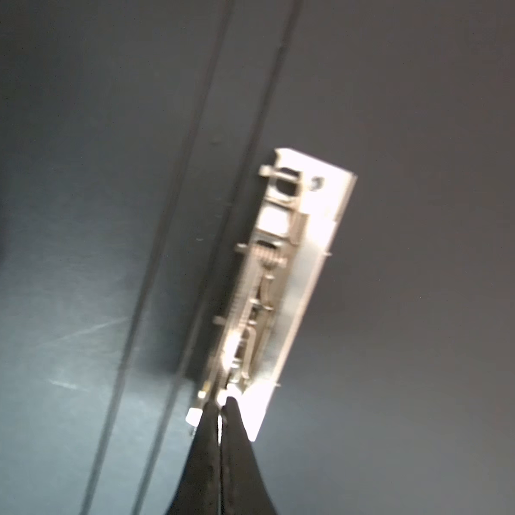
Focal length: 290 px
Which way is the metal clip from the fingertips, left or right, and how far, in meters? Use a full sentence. The lateral offset of the metal clip from the gripper fingertips is 0.024 metres right.
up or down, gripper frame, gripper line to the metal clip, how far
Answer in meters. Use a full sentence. Aligning the fingers with the metal clip, as seen in the wrist camera, takes a vertical move of 0.044 metres up.
